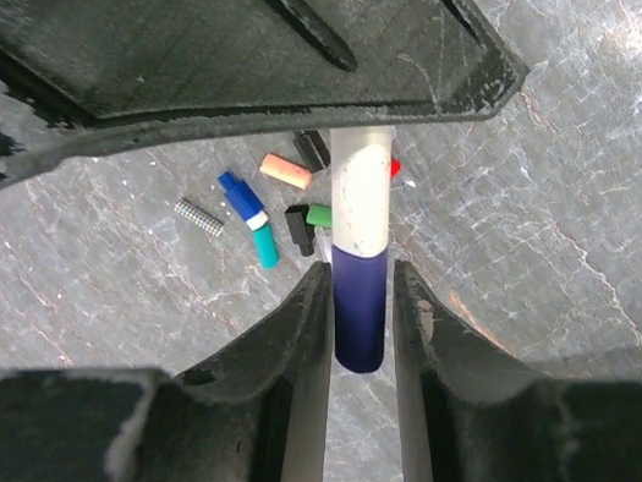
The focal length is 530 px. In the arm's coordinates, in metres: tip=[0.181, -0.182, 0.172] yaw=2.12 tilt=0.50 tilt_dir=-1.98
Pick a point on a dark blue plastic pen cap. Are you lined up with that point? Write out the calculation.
Dark blue plastic pen cap: at (358, 332)
Going straight down, the gripper lands at: (454, 107)
Error right in the image ~ 0.009 m (as if seen from straight overhead; perspective puts the point's pixel left of the landing spot)
Error up in the image ~ 0.005 m (as if seen from straight overhead; perspective puts the point's pixel below the landing spot)
Image right, in the arm's axes = (cos(yaw), sin(yaw)) = (cos(2.12), sin(2.12)) = (-0.522, 0.853)
Image up, in the arm's axes = (-sin(yaw), cos(yaw)) = (-0.853, -0.522)
Move = error right * image right + error up * image up = 0.009 * (-0.522, 0.853) + 0.005 * (-0.853, -0.522) = (-0.009, 0.005) m
Goal = tip + move = (0.181, -0.182) + (-0.009, 0.005) = (0.172, -0.177) m
Length of the move = sqrt((-0.009)**2 + 0.005**2) = 0.010 m
Lined up (within 0.02 m)? 0.010 < 0.02, so yes
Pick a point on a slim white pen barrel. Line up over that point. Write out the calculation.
Slim white pen barrel: at (361, 197)
Going straight down, the gripper lands at: (454, 107)
Error right in the image ~ 0.008 m (as if seen from straight overhead; perspective puts the point's pixel left of the landing spot)
Error up in the image ~ 0.036 m (as if seen from straight overhead; perspective puts the point's pixel below the landing spot)
Image right, in the arm's axes = (cos(yaw), sin(yaw)) = (cos(2.12), sin(2.12)) = (-0.522, 0.853)
Image up, in the arm's axes = (-sin(yaw), cos(yaw)) = (-0.853, -0.522)
Move = error right * image right + error up * image up = 0.008 * (-0.522, 0.853) + 0.036 * (-0.853, -0.522) = (-0.035, -0.012) m
Goal = tip + move = (0.181, -0.182) + (-0.035, -0.012) = (0.146, -0.194) m
Length of the move = sqrt((-0.035)**2 + (-0.012)**2) = 0.037 m
Already lined up (within 0.02 m)? 0.037 >= 0.02, so no
